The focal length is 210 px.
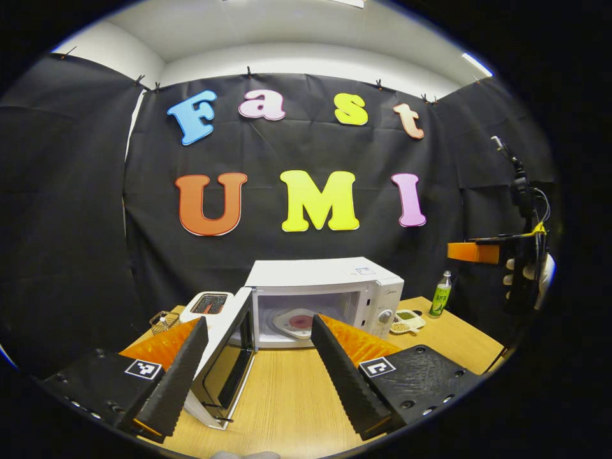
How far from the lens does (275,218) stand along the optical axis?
80.1 centimetres

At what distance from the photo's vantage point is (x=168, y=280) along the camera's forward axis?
2.202 ft

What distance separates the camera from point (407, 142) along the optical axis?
901 millimetres

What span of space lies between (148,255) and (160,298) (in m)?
0.218

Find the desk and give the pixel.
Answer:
(291, 401)

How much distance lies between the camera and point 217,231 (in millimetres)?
732

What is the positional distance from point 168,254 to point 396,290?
0.795 metres

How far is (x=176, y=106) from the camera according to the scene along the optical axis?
2.171 ft

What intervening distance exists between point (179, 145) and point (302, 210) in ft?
2.048

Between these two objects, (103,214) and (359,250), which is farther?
(359,250)

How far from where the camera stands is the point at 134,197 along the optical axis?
606mm

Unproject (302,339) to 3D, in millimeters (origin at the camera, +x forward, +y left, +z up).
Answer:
(482, -5, -337)

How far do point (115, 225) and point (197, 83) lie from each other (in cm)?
91.0

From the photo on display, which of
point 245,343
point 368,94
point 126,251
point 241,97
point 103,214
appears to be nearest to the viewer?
point 245,343

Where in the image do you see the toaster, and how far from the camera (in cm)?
[205,306], 42.4 cm

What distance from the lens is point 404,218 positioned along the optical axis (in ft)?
2.910

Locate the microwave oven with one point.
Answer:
(326, 296)

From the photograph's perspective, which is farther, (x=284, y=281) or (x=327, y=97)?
(x=327, y=97)

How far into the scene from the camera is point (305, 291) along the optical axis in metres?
0.427

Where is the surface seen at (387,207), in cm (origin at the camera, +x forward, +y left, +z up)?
(87.6, -37.5, 11.2)
